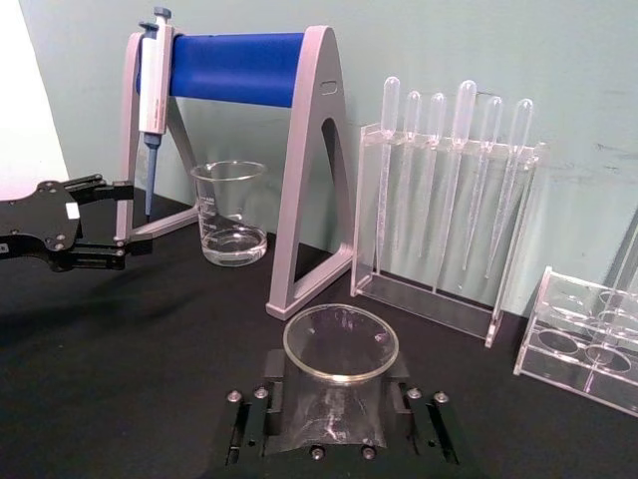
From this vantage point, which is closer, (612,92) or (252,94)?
(612,92)

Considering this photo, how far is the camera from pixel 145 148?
0.642m

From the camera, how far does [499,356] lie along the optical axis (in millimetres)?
356

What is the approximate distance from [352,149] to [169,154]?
1.208 ft

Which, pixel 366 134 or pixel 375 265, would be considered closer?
pixel 366 134

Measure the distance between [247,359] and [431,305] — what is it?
197mm

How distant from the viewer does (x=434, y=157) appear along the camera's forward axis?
0.397m

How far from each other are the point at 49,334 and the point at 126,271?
0.119 metres

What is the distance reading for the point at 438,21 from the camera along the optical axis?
36.3 cm

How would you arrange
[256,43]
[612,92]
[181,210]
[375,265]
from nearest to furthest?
[612,92] < [256,43] < [375,265] < [181,210]

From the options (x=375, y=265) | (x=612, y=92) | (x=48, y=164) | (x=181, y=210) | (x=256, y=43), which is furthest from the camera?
(x=48, y=164)

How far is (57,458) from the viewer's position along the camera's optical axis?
26.3cm

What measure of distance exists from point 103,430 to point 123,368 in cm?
6.3

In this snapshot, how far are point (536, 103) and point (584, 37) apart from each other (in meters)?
0.056

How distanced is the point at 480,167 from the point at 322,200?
0.208 meters

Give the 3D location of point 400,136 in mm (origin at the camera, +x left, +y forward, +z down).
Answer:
(-78, 365, -96)

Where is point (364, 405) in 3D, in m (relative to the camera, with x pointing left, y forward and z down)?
(-0.017, 0.142, 0.060)

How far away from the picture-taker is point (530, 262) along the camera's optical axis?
39.2cm

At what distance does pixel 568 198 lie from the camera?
0.352 m

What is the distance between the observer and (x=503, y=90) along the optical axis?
1.152 feet

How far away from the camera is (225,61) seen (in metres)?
0.406

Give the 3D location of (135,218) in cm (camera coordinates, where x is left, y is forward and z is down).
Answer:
(28.0, 60.2, -3.3)

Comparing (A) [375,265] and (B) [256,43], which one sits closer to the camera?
(B) [256,43]
